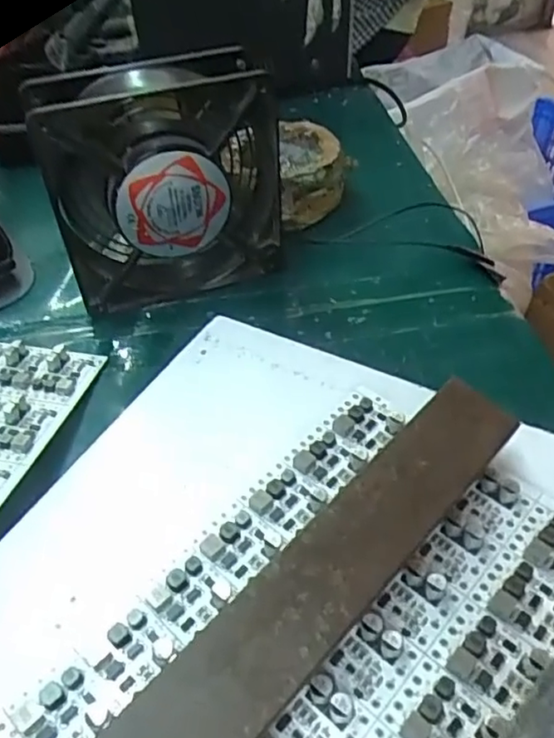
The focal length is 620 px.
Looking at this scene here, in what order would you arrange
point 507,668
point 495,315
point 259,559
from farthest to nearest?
point 495,315, point 259,559, point 507,668

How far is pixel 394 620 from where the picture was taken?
0.19 m

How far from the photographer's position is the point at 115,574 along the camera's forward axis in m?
0.21

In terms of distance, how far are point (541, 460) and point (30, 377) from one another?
24.2 centimetres

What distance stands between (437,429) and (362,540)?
5.1cm

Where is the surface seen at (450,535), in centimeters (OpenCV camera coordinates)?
(6.0, 5.8, 21.3)

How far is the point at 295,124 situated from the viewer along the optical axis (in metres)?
0.43

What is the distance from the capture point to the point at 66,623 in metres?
0.20

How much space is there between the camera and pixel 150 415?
0.847ft

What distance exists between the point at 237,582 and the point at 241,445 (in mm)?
57

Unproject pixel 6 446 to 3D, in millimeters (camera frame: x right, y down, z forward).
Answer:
(-121, 34, 275)

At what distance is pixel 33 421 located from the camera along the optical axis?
288mm

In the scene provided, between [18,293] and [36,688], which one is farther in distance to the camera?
[18,293]

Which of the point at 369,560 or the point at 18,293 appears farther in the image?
the point at 18,293

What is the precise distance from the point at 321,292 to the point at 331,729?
24.3 cm

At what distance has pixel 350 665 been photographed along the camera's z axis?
7.28 inches

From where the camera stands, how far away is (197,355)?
28.5 cm

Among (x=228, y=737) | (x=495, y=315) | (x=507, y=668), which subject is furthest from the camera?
(x=495, y=315)

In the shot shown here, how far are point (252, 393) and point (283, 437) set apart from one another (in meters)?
0.03

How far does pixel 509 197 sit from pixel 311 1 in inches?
15.90

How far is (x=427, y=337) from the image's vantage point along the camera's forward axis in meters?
0.34

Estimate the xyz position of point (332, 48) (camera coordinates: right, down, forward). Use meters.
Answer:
(0.048, -0.275, 0.526)

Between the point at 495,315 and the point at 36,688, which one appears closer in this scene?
the point at 36,688
